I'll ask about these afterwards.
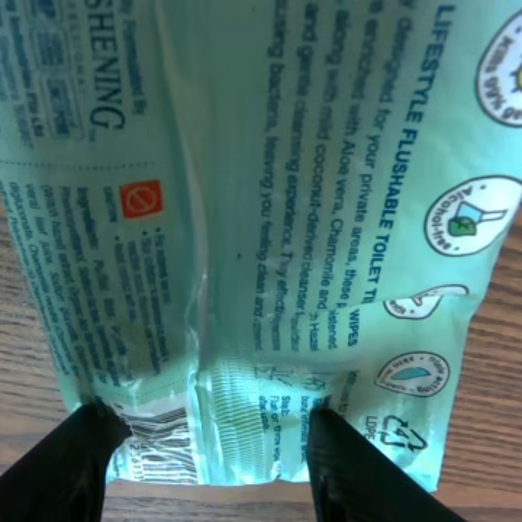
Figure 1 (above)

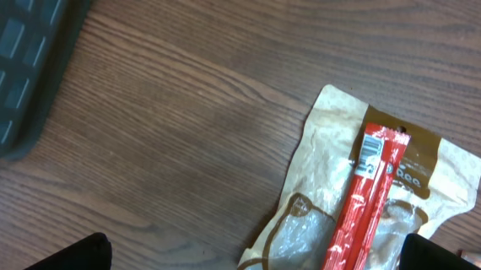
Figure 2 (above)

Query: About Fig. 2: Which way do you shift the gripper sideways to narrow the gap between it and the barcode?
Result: Right
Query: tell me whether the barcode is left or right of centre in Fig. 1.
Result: Left
